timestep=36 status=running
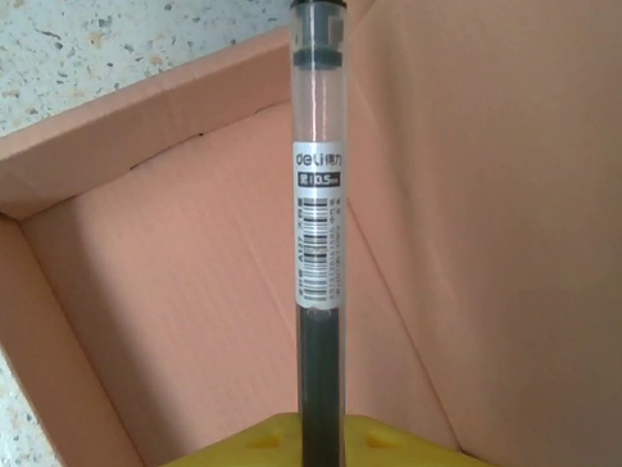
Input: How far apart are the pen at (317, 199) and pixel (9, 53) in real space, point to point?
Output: Approximately 135mm.
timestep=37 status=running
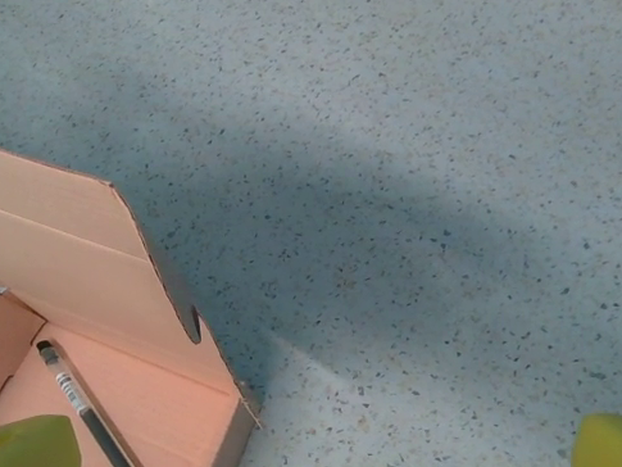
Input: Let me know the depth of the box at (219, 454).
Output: Approximately 222mm.
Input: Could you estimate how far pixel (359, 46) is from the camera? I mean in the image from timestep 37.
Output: Approximately 379mm.
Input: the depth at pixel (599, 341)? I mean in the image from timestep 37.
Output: Approximately 257mm.
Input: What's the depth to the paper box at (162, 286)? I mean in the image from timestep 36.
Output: Approximately 162mm.
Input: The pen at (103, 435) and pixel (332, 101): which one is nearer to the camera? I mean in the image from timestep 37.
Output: The pen at (103, 435).
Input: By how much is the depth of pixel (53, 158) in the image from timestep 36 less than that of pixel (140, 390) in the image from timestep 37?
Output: 146mm.
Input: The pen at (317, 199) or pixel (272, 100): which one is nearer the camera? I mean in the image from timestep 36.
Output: The pen at (317, 199).
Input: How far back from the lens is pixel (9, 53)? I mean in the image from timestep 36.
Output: Approximately 158mm.
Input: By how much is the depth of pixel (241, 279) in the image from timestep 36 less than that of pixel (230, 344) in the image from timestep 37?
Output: 114mm.
